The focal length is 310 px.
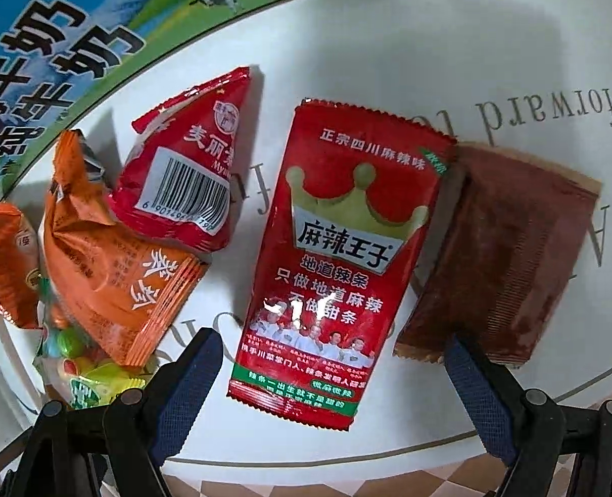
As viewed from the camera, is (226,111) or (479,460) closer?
(226,111)

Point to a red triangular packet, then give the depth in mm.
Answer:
(193, 172), 97 mm

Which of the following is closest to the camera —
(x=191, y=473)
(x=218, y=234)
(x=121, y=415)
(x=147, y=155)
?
(x=121, y=415)

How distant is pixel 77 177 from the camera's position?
0.11m

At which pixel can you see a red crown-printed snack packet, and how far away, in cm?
(335, 258), 10.3 cm

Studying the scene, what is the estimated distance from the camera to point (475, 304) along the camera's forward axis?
0.10 meters

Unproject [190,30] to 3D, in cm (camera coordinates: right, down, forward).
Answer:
(-5.0, -8.9, 9.9)

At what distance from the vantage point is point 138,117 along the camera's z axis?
11.9cm

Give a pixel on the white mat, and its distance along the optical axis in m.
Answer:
(512, 56), 0.087 m

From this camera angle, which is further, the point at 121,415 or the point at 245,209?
the point at 245,209

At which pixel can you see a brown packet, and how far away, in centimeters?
(502, 248), 9.2 centimeters

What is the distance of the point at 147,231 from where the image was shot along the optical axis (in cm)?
10.4

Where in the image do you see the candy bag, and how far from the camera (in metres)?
(82, 359), 0.131 metres

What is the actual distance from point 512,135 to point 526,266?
0.167ft

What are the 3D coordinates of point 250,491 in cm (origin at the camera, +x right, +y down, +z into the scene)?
(-4.2, 16.7, 16.4)

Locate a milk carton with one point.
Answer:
(82, 5)

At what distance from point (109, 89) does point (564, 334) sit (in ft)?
0.81

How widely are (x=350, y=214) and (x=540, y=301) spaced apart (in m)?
0.08

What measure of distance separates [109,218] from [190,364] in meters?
0.07

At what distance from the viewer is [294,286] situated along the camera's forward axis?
0.353 ft

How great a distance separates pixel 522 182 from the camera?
3.36 inches

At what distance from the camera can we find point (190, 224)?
10.5cm

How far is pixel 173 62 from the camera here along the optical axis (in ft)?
0.36
